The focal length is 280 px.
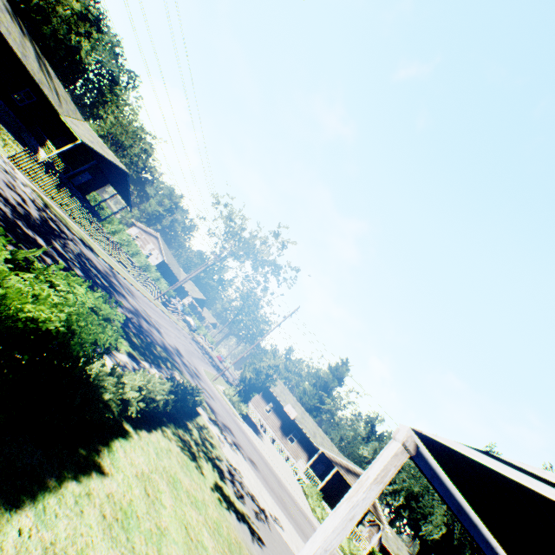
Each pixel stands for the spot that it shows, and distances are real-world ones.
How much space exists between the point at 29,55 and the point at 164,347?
29515 mm

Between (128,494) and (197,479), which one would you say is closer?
(128,494)

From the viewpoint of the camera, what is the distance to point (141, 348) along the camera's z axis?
1238 cm

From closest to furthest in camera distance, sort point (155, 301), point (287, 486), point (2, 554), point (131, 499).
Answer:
point (2, 554) → point (131, 499) → point (287, 486) → point (155, 301)

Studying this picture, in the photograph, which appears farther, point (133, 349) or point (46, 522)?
point (133, 349)

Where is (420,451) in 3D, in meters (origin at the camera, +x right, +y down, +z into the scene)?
(2.47, 3.01, 4.80)

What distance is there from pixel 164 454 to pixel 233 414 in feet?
62.8

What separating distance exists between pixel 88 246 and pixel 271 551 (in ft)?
64.0

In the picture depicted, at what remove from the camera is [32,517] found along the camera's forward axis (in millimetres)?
3225

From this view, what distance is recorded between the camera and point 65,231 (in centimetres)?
1576

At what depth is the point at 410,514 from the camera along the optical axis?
50438mm

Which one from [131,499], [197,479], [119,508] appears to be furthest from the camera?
[197,479]

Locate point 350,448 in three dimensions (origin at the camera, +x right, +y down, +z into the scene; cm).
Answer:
(2004, 4683, 7588)

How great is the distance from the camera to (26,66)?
23.6 m

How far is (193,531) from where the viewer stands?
6.01 meters

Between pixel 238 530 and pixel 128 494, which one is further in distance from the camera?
pixel 238 530

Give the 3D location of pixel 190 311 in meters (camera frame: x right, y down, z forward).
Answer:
(-21.96, 8.63, 69.94)

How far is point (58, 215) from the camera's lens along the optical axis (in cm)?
1684

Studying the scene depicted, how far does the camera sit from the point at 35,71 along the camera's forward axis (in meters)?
25.0

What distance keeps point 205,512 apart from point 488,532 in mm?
6172

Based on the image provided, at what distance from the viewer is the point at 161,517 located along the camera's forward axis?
5.36 m

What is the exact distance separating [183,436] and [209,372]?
22040mm

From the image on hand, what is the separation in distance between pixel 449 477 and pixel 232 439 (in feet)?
47.7
